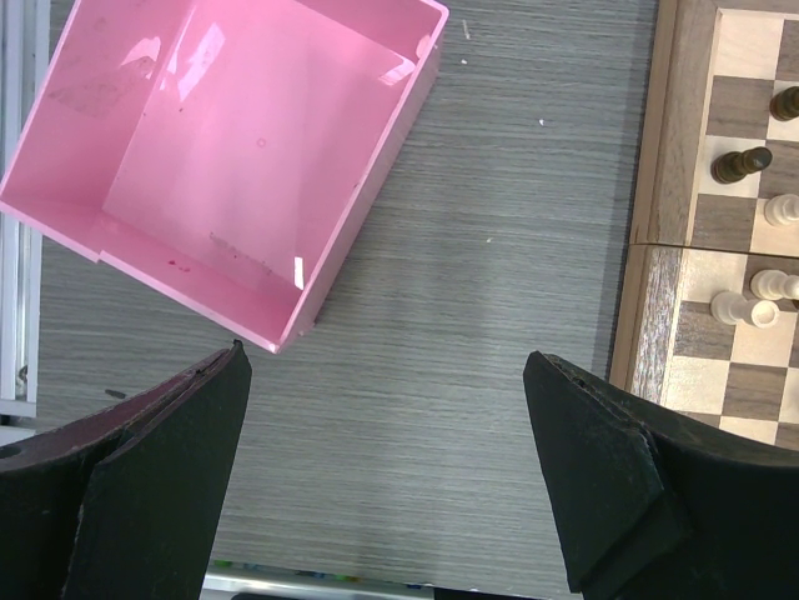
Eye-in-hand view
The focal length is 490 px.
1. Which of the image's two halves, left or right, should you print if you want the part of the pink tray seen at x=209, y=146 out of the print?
right
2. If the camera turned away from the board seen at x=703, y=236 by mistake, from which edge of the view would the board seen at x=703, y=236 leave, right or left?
right
